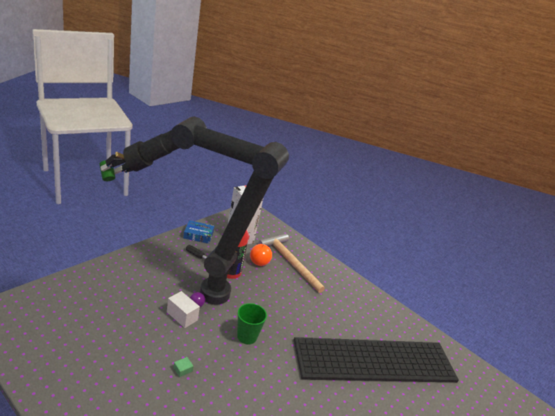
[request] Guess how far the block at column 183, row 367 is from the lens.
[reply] 1.17 m
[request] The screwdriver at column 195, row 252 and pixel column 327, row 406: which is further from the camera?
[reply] The screwdriver at column 195, row 252
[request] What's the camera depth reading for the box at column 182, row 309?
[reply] 1.29 m
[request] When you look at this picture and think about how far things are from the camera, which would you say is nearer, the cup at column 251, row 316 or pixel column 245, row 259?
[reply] The cup at column 251, row 316
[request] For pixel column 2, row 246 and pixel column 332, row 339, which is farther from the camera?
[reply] Pixel column 2, row 246
